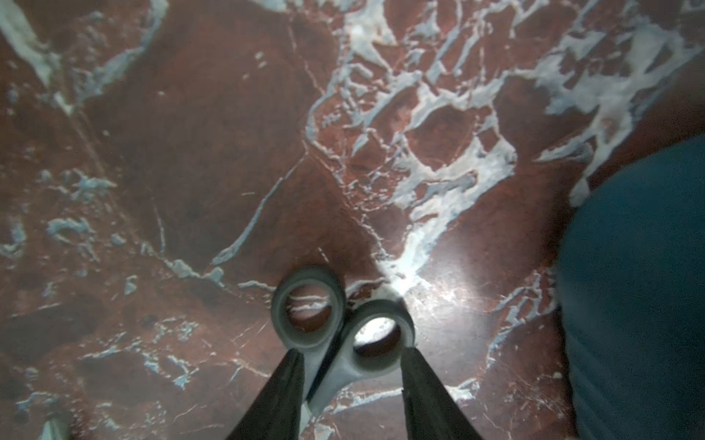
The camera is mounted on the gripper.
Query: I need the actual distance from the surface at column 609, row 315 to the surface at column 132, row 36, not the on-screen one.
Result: approx. 18.5cm
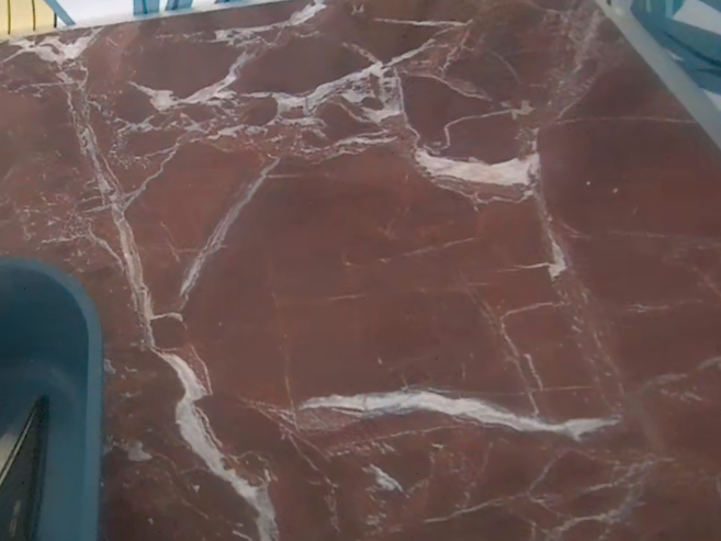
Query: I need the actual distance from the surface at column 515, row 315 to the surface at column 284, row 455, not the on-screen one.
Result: approx. 13.5cm
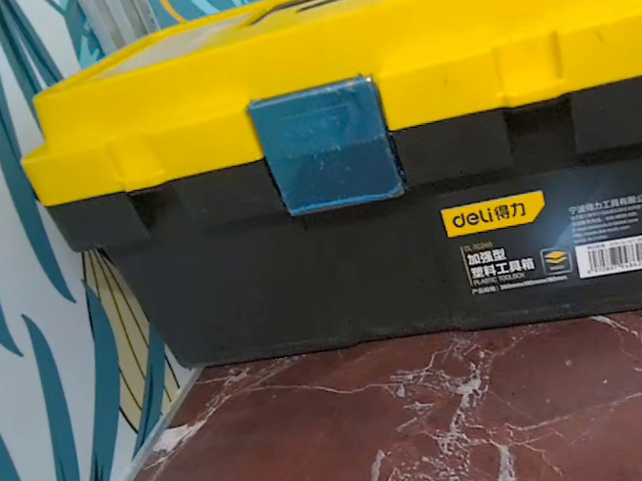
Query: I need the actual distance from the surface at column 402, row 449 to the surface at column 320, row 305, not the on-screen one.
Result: approx. 10.6cm
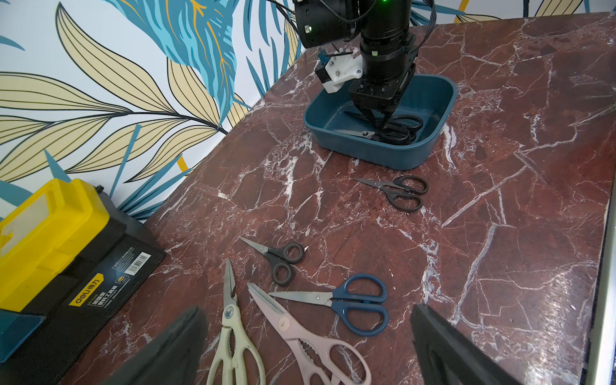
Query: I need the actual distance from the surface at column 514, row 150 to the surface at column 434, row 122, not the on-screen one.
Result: approx. 11.9cm
